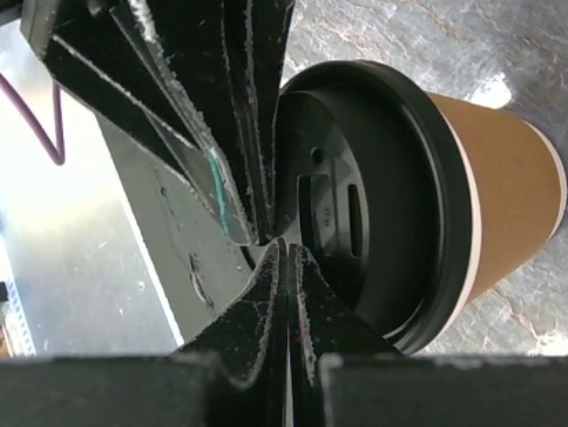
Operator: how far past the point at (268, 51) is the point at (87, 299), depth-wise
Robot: That's about 0.425 metres.
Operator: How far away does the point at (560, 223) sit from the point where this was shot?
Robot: Approximately 0.204 metres.
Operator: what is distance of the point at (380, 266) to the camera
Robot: It's about 0.127 metres away.
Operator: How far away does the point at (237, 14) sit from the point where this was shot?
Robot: Its depth is about 0.111 metres.
